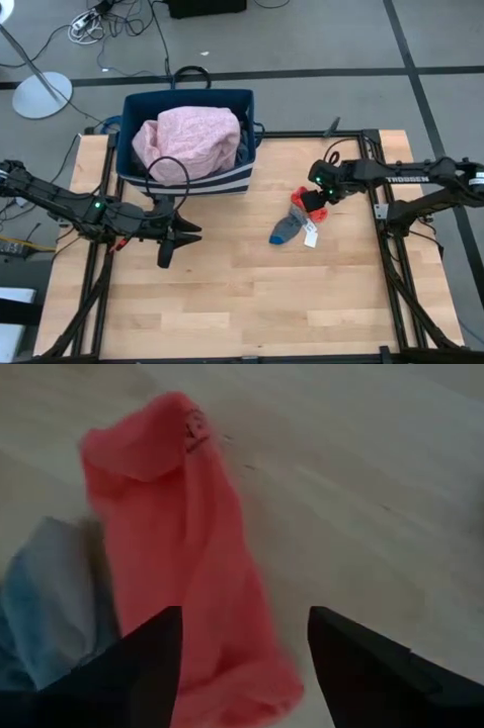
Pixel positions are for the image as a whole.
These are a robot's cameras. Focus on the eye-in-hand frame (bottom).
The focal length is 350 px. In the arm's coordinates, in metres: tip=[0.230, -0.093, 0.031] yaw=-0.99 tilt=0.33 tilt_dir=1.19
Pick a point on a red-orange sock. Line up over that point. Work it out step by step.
Red-orange sock: at (176, 548)
Spot straight below the gripper: (253, 601)
Error right in the picture: about -0.028 m
Error up in the picture: about 0.021 m
Picture right, in the arm's axes = (cos(yaw), sin(yaw)) = (cos(-0.99), sin(-0.99)) = (0.549, -0.836)
Picture up, in the arm's axes = (-sin(yaw), cos(yaw)) = (0.836, 0.549)
Move = error right * picture right + error up * picture up = -0.028 * (0.549, -0.836) + 0.021 * (0.836, 0.549) = (0.002, 0.035) m
Goal = tip + move = (0.230, -0.093) + (0.002, 0.035) = (0.232, -0.058) m
Length of the move = sqrt(0.002^2 + 0.035^2) = 0.035 m
Lined up before the move (within 0.02 m)? 0.035 >= 0.02, so no
